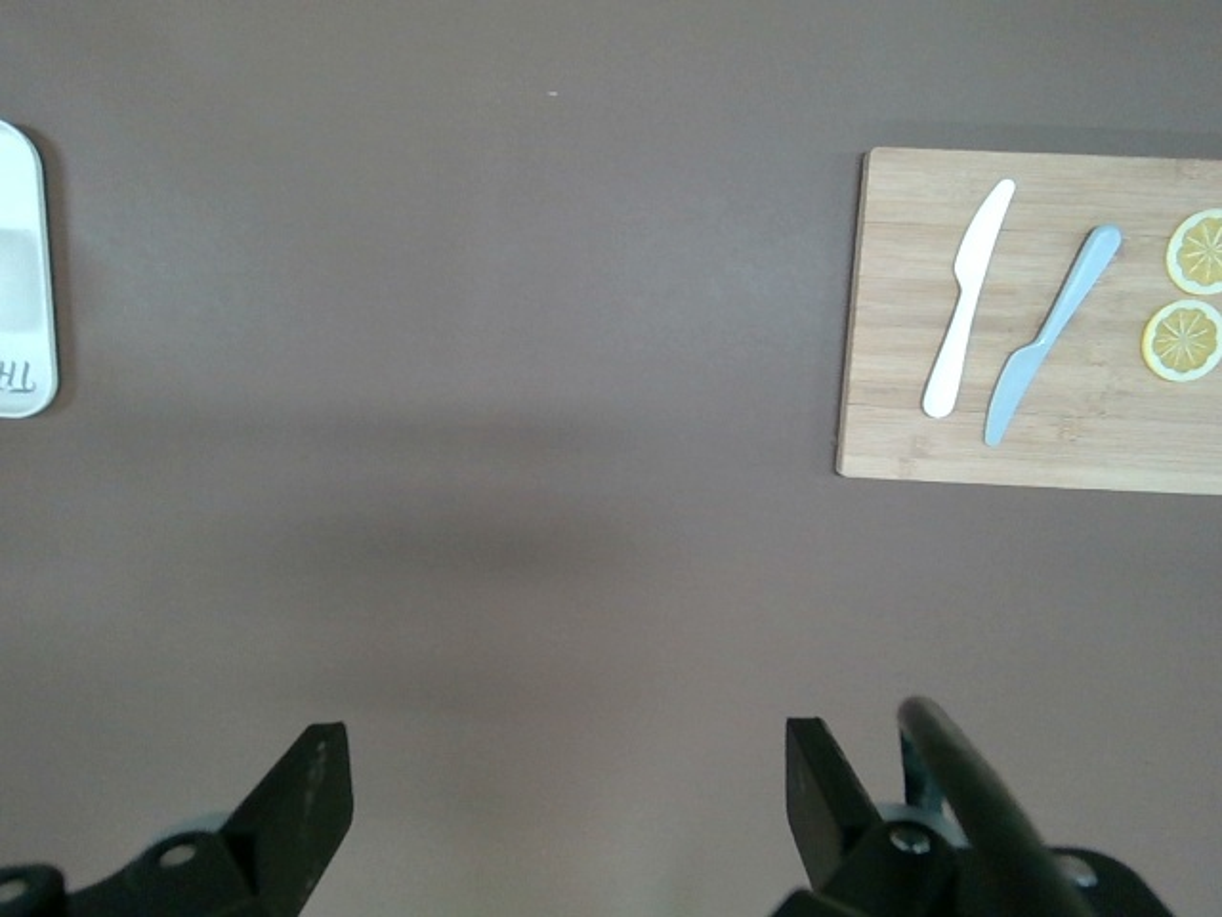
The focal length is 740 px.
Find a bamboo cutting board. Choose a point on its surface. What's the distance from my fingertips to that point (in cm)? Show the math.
Where the fingertips would meet: pixel (567, 730), depth ~ 16.4 cm
Bamboo cutting board: pixel (1100, 425), depth ~ 54.9 cm
Ahead = object depth - fingertip depth = 54.9 - 16.4 = 38.5 cm
Right of the fingertips ~ 37.4 cm
Down from the fingertips ~ -8.7 cm
Distance = sqrt(ahead**2 + right**2 + down**2) = sqrt(38.5**2 + 37.4**2 + (-8.7)**2) = 54.4 cm
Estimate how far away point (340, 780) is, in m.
0.146
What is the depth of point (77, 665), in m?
0.612
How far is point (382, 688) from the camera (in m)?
0.607
